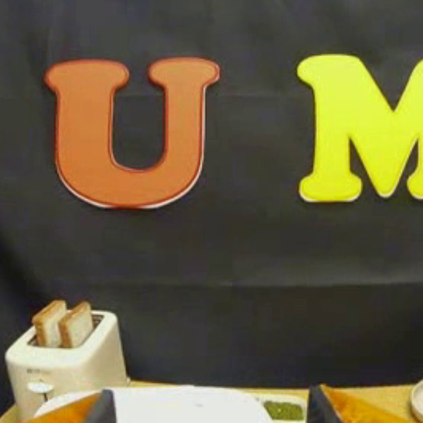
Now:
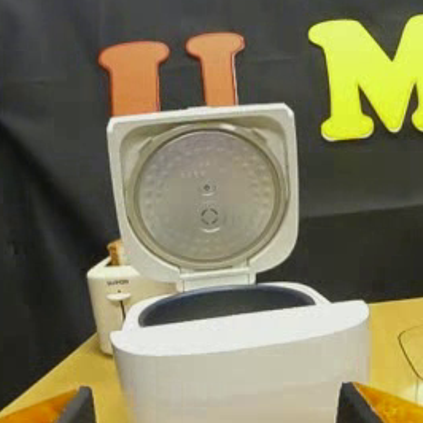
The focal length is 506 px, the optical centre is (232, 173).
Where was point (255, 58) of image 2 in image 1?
[230, 92]
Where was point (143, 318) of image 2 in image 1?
out of view
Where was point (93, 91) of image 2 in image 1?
[36, 115]
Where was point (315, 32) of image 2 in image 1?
[306, 67]
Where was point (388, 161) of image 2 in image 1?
[373, 230]
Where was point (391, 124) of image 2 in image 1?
[382, 187]
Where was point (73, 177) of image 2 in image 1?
[8, 214]
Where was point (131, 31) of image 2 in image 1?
[87, 45]
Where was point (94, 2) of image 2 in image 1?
[48, 6]
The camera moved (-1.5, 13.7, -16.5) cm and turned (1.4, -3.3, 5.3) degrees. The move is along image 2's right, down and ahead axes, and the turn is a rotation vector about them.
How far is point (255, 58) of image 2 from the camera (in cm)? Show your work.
In image 1: (230, 92)
Lens distortion: too large to triangulate
Depth ≈ 105.0 cm
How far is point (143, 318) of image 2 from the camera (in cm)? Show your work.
In image 1: out of view, so can't triangulate
Depth ≈ 52.3 cm
